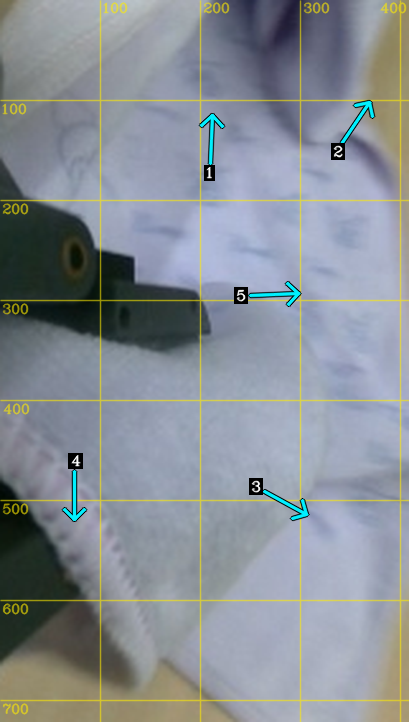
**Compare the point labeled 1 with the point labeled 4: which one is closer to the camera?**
Should be the point labeled 4.

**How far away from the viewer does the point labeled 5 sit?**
Close to 27.0 cm.

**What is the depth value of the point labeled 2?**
Looks like 36.1 cm.

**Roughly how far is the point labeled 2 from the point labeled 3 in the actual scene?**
Just about 27.2 cm.

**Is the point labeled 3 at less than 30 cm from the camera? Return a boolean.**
True

